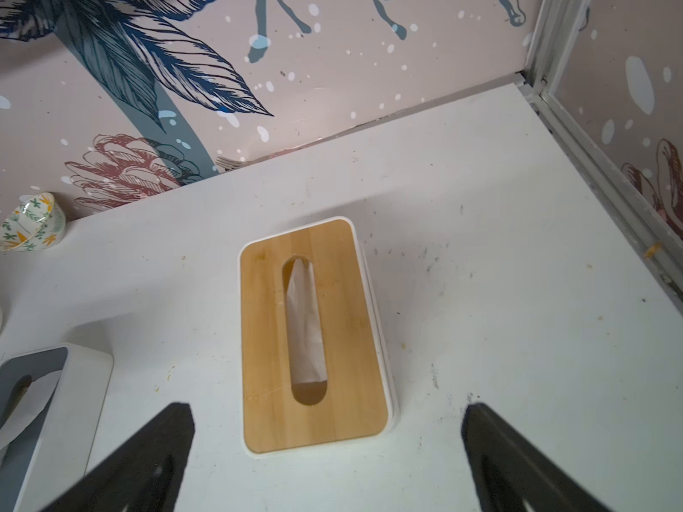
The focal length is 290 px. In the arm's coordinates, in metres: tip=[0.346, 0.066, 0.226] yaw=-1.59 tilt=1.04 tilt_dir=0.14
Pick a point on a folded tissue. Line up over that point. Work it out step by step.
Folded tissue: pixel (305, 328)
Spot straight below the gripper: (372, 433)
Gap right in the image ≈ -0.052 m
Gap up in the image ≈ 0.074 m
Image right, in the arm's axes = (cos(yaw), sin(yaw)) = (cos(-1.59), sin(-1.59)) = (-0.019, -1.000)
Image up, in the arm's axes = (-sin(yaw), cos(yaw)) = (1.000, -0.019)
Move = gap right * image right + gap up * image up = -0.052 * (-0.019, -1.000) + 0.074 * (1.000, -0.019) = (0.075, 0.051) m
Target = tip + move = (0.346, 0.066) + (0.075, 0.051) = (0.421, 0.117) m
Length of the move = sqrt(0.075^2 + 0.051^2) = 0.091 m
Lined up before moving (within 0.02 m)? 0.091 >= 0.02, so no
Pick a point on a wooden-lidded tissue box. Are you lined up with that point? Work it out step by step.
Wooden-lidded tissue box: pixel (351, 336)
Spot straight below the gripper: (372, 433)
Gap right in the image ≈ -0.010 m
Gap up in the image ≈ 0.063 m
Image right, in the arm's axes = (cos(yaw), sin(yaw)) = (cos(-1.59), sin(-1.59)) = (-0.019, -1.000)
Image up, in the arm's axes = (-sin(yaw), cos(yaw)) = (1.000, -0.019)
Move = gap right * image right + gap up * image up = -0.010 * (-0.019, -1.000) + 0.063 * (1.000, -0.019) = (0.063, 0.009) m
Target = tip + move = (0.346, 0.066) + (0.063, 0.009) = (0.409, 0.075) m
Length of the move = sqrt(0.063^2 + 0.009^2) = 0.064 m
Lined up (within 0.02 m)? 0.064 >= 0.02, so no
